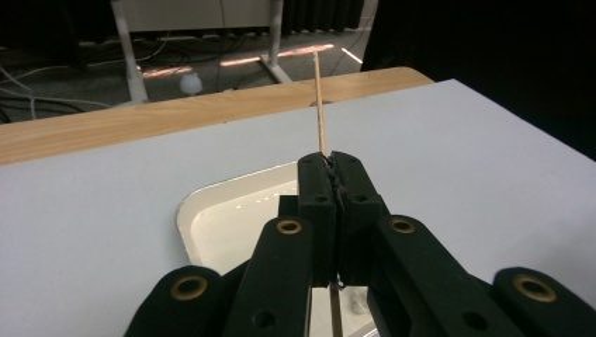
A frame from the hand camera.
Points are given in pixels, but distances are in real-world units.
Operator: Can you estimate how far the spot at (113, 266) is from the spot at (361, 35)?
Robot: About 2.631 m.
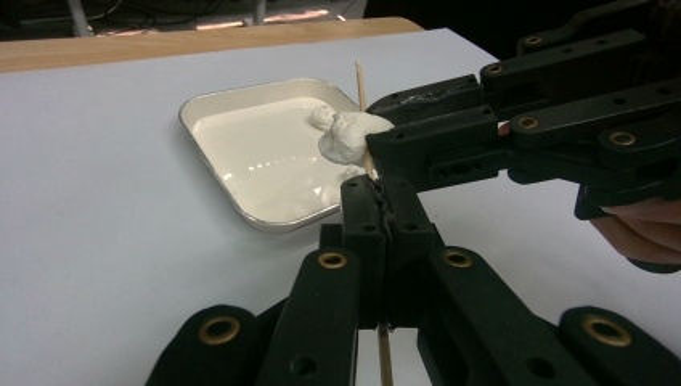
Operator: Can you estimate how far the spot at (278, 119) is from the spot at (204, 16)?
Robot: About 1.864 m.
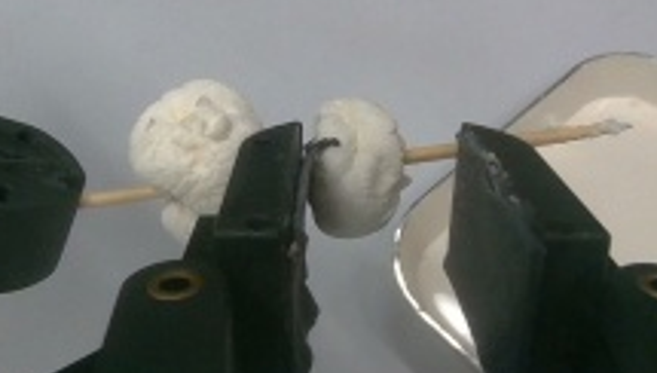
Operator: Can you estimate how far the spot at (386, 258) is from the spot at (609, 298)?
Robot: About 0.162 m.
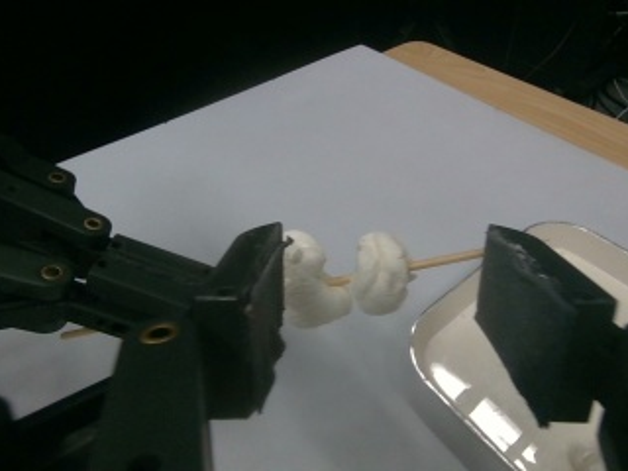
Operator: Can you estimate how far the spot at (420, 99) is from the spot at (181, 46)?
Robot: About 0.301 m.
